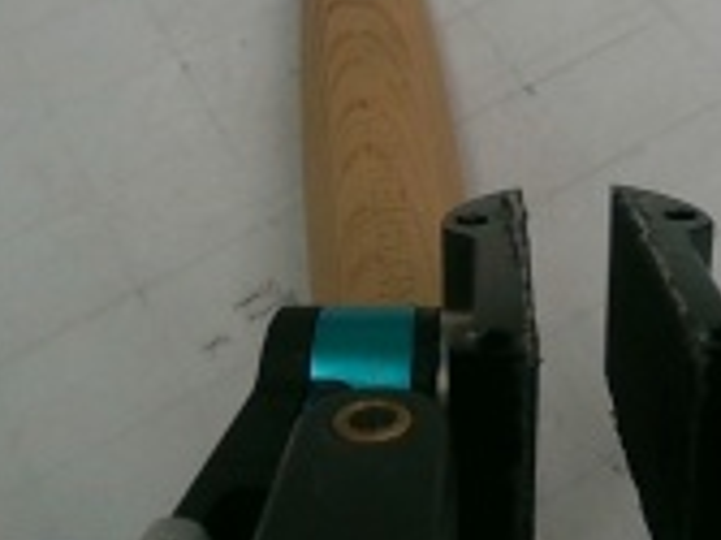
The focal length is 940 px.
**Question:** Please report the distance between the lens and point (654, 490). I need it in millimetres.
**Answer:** Approximately 84 mm.

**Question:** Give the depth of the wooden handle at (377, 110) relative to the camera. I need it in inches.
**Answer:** About 5.4 in from the camera.

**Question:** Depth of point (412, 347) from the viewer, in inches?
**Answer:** Point (412, 347) sits about 3.2 in away.

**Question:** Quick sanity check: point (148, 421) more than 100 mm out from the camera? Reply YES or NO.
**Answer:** YES

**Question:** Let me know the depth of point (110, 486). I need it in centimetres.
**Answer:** 13.5 cm, roughly.

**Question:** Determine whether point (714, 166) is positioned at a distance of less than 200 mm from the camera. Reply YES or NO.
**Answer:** YES

